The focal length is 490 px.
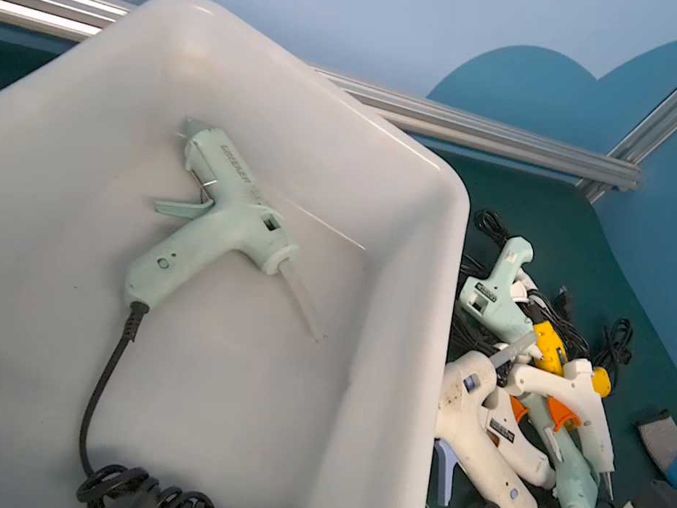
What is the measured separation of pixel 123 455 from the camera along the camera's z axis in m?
0.331

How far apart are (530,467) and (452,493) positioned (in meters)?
0.081

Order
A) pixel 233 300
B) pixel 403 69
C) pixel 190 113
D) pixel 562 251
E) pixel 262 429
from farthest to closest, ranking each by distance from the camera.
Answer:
1. pixel 562 251
2. pixel 403 69
3. pixel 190 113
4. pixel 233 300
5. pixel 262 429

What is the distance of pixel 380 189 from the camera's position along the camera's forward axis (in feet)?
1.518

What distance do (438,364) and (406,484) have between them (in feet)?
0.243

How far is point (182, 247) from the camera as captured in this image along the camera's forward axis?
38.7cm

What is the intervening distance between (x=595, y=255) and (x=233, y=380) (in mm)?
576

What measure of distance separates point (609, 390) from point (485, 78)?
392 mm

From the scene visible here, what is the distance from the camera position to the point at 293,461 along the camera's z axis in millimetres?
372

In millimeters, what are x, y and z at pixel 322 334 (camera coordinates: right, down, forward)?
(-11, 64, 434)

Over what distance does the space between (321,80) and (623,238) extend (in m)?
0.621

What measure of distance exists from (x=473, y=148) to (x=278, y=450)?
0.486 m

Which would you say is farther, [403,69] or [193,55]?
[403,69]

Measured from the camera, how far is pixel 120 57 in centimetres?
34.7

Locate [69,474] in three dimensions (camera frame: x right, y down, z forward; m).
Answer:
(-0.153, 0.118, 0.316)

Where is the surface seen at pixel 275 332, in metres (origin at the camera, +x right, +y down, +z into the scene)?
(-0.049, 0.059, 0.418)

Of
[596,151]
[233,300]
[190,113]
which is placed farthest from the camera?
[596,151]

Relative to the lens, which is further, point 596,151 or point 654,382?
point 596,151

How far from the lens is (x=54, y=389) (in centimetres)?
33.4

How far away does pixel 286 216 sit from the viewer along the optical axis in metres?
0.485

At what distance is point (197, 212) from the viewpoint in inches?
16.51

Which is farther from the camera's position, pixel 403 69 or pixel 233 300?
pixel 403 69

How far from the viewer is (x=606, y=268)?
2.296ft
